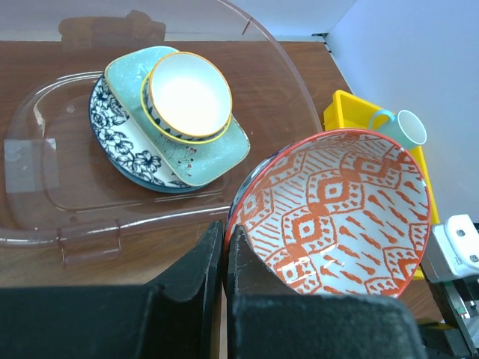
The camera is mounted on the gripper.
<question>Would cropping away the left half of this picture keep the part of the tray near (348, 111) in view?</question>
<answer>Yes.</answer>
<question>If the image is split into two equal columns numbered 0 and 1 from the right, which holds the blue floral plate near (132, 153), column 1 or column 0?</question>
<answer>Column 1.</answer>
